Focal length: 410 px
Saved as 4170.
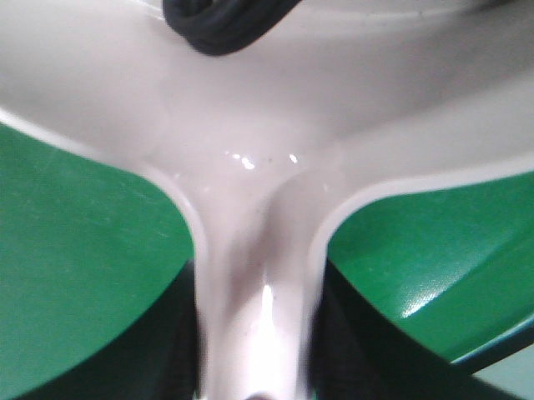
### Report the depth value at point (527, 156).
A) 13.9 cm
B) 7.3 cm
A

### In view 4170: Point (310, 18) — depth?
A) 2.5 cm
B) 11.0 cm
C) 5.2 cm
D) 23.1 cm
B

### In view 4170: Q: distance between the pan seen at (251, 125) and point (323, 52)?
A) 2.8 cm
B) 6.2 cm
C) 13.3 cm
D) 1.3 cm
A

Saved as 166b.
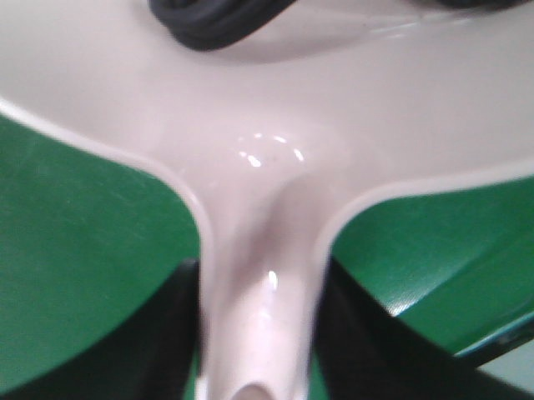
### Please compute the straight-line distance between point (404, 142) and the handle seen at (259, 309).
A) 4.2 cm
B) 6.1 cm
B

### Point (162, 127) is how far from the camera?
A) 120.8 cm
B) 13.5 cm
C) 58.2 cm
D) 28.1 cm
B

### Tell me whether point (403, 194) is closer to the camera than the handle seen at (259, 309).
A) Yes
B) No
B

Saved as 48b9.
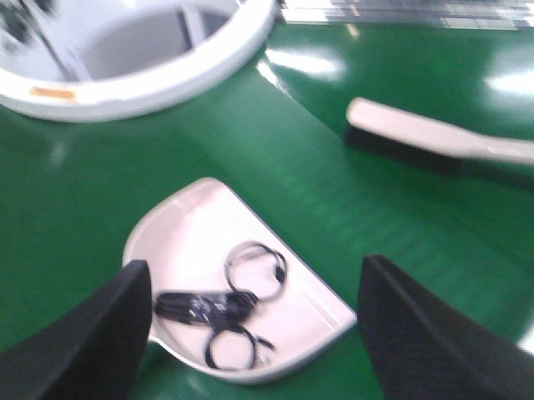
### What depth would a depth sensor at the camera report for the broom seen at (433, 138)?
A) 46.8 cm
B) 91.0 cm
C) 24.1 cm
A

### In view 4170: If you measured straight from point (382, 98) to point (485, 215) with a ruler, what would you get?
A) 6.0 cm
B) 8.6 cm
B

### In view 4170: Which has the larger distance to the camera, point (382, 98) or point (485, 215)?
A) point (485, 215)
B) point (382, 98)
A

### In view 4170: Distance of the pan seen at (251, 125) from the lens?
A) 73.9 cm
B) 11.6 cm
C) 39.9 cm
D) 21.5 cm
B

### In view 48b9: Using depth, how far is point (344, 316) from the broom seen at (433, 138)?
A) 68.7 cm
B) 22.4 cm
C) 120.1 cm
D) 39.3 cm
B

